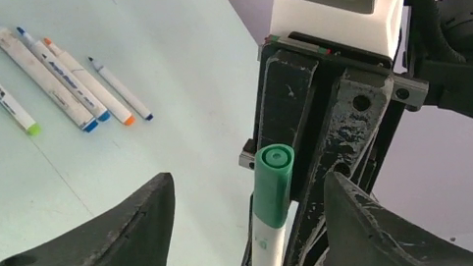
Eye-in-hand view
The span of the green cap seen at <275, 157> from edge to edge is 1 cm.
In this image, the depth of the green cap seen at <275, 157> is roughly 13 cm.
